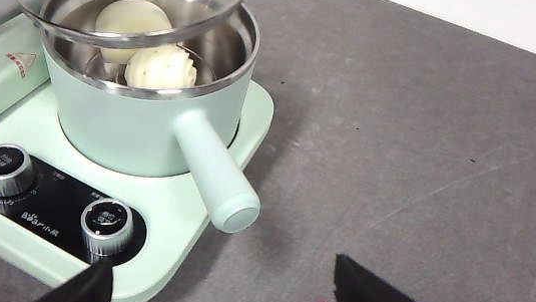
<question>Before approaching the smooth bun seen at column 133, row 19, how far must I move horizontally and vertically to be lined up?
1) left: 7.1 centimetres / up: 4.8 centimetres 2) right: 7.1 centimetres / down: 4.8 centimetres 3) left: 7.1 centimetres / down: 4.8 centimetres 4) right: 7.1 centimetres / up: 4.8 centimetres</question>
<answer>1</answer>
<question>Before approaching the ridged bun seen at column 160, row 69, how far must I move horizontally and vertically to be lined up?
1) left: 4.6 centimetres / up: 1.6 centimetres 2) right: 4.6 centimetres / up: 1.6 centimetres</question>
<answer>1</answer>
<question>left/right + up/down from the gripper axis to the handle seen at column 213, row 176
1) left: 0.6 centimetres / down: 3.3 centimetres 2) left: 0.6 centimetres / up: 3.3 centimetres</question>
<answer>1</answer>
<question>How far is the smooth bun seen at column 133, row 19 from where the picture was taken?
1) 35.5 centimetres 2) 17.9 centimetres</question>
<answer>1</answer>
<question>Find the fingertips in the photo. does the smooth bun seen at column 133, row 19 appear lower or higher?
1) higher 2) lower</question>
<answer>1</answer>
